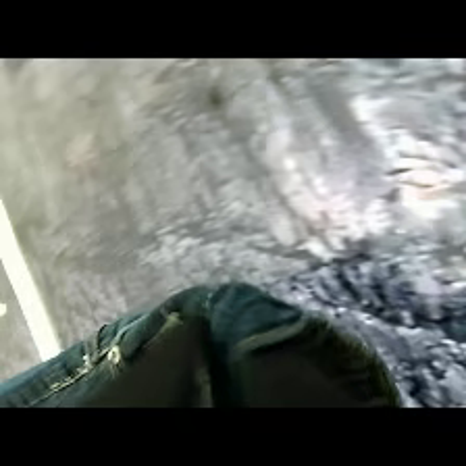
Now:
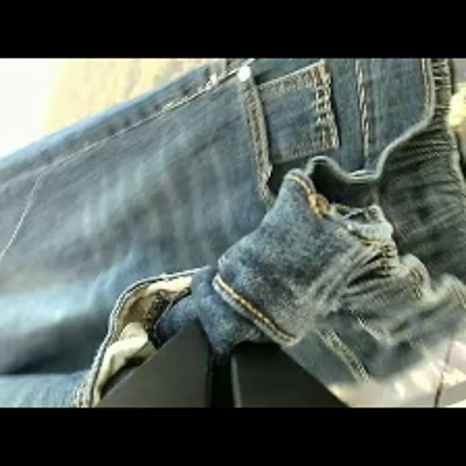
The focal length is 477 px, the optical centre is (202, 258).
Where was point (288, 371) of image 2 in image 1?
on the gripper
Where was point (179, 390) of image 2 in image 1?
on the gripper
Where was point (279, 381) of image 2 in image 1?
on the gripper
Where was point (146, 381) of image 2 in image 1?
on the gripper
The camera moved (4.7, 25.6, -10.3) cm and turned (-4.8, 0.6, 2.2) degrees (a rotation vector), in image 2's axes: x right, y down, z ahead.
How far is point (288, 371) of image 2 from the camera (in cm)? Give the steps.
Same point in image 1: it moves with the camera, so can't triangulate
Depth ≈ 11.6 cm
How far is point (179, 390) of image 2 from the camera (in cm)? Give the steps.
Same point in image 1: it moves with the camera, so can't triangulate
Depth ≈ 10.6 cm
